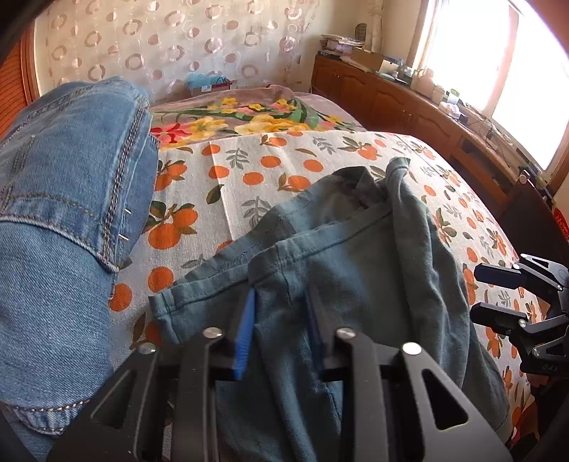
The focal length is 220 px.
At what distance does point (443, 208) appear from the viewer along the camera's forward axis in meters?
0.22

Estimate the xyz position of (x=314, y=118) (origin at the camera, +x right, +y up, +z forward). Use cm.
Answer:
(16.8, 57.6, 92.5)

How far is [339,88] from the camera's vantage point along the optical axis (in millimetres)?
1496

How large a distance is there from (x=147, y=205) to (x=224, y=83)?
1707 millimetres

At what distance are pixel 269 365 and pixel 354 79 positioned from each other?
189.9 centimetres

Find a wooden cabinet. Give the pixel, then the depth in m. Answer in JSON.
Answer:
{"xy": [409, 103], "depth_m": 1.031}

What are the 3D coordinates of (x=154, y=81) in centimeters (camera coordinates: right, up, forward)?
(-96.9, 123.3, 117.1)

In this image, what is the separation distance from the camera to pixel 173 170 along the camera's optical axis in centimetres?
19.4

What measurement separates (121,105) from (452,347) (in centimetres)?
26.8

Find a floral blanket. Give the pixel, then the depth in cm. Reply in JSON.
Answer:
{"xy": [249, 117], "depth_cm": 83.9}

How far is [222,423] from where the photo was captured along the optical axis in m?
0.08

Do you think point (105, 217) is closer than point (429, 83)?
Yes

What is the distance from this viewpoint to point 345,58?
1.31 m

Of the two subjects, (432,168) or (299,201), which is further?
(432,168)

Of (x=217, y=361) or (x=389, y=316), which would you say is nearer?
(x=217, y=361)

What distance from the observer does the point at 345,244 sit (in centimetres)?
14.6

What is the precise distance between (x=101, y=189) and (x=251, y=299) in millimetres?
92

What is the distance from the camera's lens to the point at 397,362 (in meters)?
0.06

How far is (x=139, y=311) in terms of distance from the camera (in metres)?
0.12
